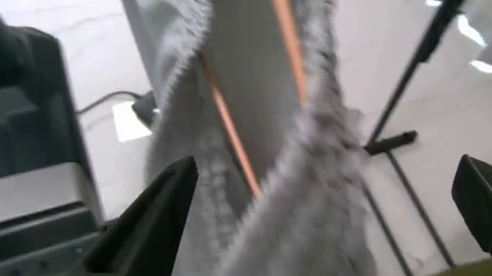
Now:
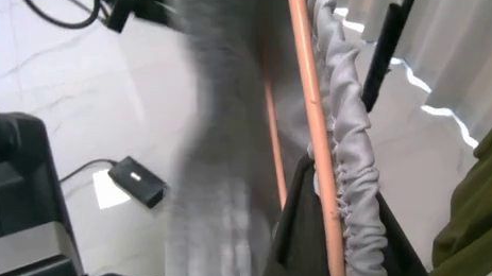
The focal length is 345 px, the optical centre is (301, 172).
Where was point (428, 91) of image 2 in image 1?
[482, 45]
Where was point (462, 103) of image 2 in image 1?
out of view
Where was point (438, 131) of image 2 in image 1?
[487, 91]
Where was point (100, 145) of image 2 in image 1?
[122, 76]
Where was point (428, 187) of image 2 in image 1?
[469, 152]
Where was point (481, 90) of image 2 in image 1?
out of view
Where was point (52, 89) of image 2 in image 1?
[72, 9]
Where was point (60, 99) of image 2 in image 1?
[80, 21]
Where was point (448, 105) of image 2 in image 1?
out of view
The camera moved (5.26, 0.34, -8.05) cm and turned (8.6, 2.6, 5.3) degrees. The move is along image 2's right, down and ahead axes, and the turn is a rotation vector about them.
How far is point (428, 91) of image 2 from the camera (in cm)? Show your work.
Match in image 1: (482, 45)
Lens distortion: small
Without the rotation = (482, 45) rotated by (-8.6, -2.6, -5.3) degrees = (446, 89)
Parallax in x = 446 - 428 = 18 px
Pixels from centre = 446 - 301 = 145 px
Depth = (focal length * move right - pixels from centre * move ahead) / parallax = (345 * 5.26 - 145 * (-8.05)) / 18 = (1814.7 - (-1167.25)) / 18 = 2981.95 / 18 = 165.7 cm
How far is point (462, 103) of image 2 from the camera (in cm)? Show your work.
Match in image 1: out of view, so can't triangulate
Depth by eye ≈ 154.6 cm
